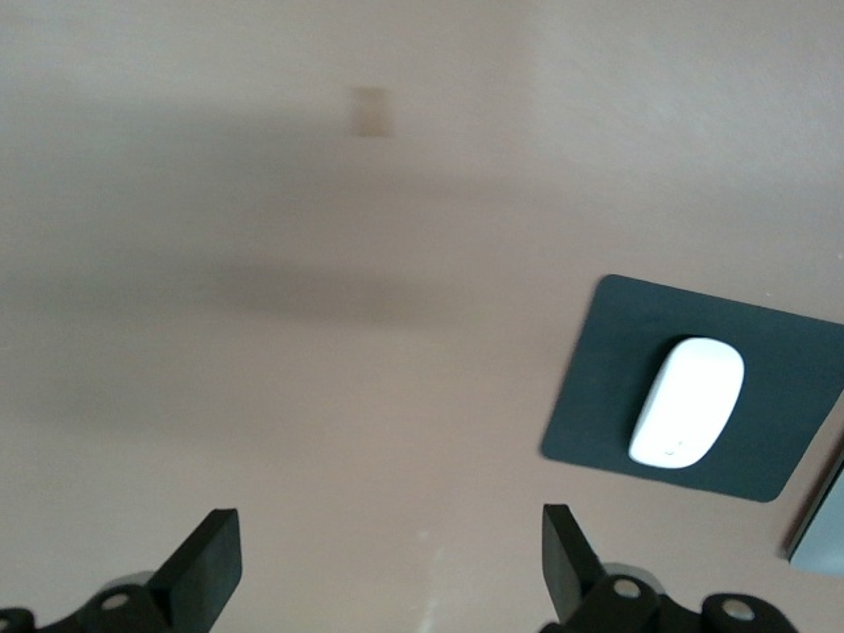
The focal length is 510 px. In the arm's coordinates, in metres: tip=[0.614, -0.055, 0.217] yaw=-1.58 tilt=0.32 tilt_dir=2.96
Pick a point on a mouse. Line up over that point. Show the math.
Mouse: pixel (695, 389)
Spot straight below the gripper: (428, 287)
Error right in the picture ≈ 0.193 m
Error up in the picture ≈ -0.068 m
Picture right, in the arm's axes = (cos(yaw), sin(yaw)) = (cos(-1.58), sin(-1.58)) = (-0.009, -1.000)
Picture up, in the arm's axes = (-sin(yaw), cos(yaw)) = (1.000, -0.009)
Move = error right × picture right + error up × picture up = 0.193 × (-0.009, -1.000) + (-0.068) × (1.000, -0.009) = (-0.070, -0.192) m
New position = tip + move = (0.614, -0.055) + (-0.070, -0.192) = (0.544, -0.247) m
Distance to move = √((-0.070)² + (-0.192)²) = 0.204 m
Lined up before the move (within 0.02 m)? 0.204 ≥ 0.02, so no
